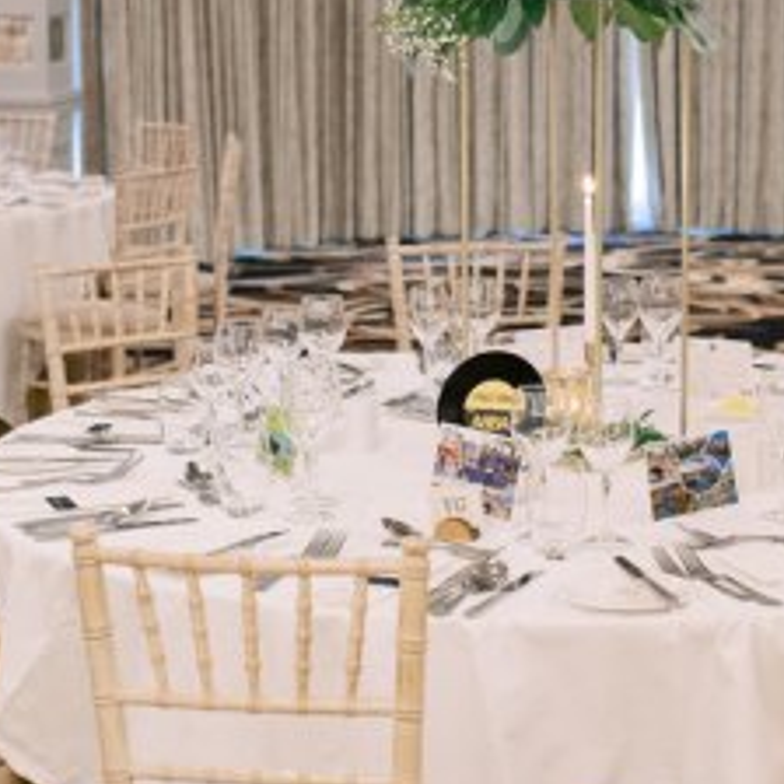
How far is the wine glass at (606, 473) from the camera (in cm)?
324.1
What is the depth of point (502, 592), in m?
2.996
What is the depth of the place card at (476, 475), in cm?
330.3
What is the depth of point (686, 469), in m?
3.402
